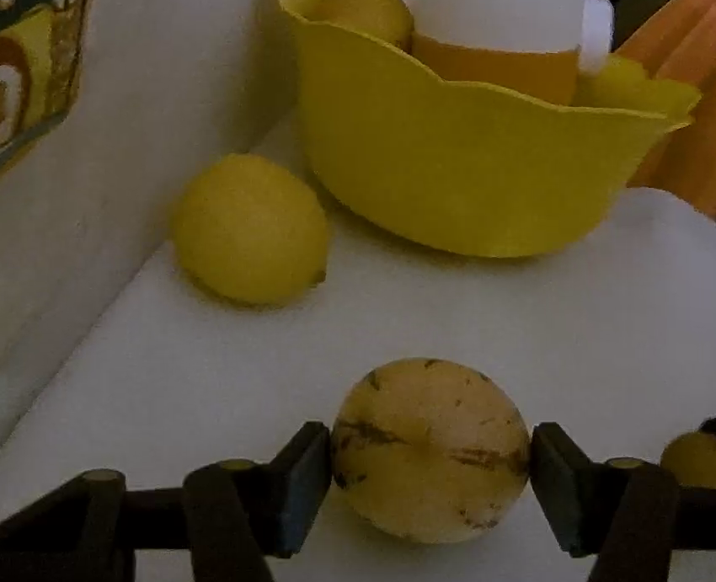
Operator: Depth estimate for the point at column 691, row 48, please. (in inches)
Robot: 21.0 inches.
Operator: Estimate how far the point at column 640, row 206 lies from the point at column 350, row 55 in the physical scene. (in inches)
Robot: 10.0 inches.
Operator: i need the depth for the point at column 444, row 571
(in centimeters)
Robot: 16.1 centimeters.
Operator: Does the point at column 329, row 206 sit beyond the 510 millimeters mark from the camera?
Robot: No.
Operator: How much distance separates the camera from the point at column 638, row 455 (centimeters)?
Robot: 20.9 centimeters.
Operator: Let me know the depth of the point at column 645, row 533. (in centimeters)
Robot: 7.6 centimeters.
